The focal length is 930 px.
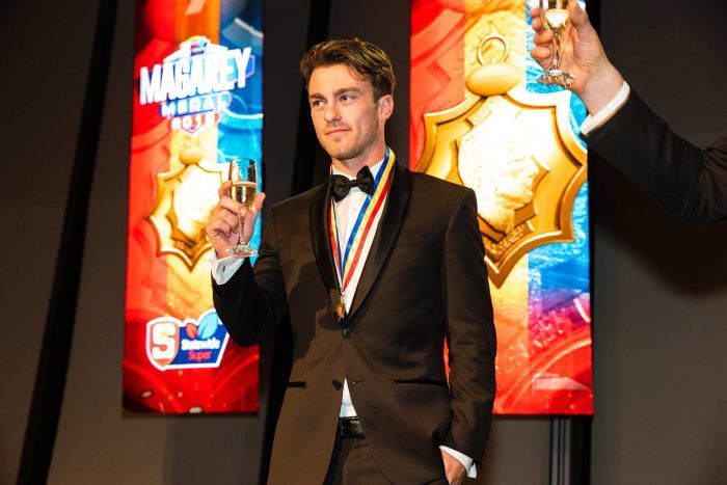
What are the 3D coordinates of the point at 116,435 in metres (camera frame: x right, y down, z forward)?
(-1.27, 0.99, 4.79)

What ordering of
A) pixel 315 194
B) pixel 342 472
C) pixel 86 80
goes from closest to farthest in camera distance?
pixel 342 472
pixel 315 194
pixel 86 80

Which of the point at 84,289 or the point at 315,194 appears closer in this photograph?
the point at 315,194

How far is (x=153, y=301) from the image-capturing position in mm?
4531

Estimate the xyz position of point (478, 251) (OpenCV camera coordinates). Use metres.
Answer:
(0.31, 0.03, 2.51)

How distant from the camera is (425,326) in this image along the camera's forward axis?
8.00ft

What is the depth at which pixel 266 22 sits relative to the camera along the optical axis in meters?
4.65

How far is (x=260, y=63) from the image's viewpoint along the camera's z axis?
4.36m

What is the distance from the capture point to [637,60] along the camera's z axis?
3.84 meters

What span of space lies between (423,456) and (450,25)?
2.17m

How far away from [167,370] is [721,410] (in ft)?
8.07

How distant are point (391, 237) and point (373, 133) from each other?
0.33 m

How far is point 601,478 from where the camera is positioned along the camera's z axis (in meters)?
3.65

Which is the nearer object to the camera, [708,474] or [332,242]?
[332,242]

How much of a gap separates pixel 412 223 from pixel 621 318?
1.54 m

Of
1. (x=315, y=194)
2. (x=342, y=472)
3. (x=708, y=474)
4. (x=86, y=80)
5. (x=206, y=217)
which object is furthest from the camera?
(x=86, y=80)

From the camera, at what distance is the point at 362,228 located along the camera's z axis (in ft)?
8.29

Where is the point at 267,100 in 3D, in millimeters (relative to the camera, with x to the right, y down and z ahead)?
(-469, -695, 4555)

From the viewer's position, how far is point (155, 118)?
4.67 m

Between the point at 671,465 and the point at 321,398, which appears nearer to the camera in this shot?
the point at 321,398

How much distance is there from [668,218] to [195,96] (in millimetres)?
2263

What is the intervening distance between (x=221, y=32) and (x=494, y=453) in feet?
7.63

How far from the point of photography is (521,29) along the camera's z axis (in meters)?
3.76
